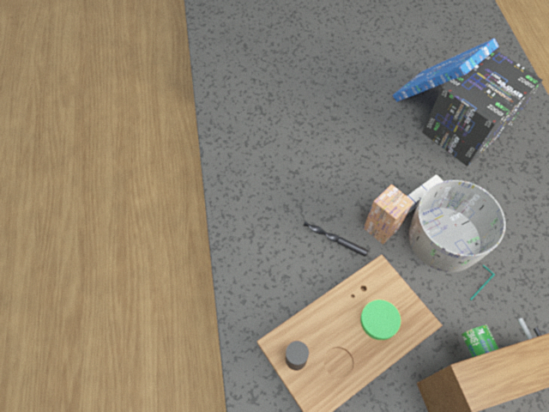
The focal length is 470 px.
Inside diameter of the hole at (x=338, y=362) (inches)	1.5 in
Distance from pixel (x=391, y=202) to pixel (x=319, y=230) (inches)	4.8 in
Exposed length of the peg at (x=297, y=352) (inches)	1.8 in
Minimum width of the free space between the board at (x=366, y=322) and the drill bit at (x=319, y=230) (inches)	0.5 in
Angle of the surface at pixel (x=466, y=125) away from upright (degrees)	0 degrees
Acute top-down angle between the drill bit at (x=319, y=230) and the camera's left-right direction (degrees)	29 degrees
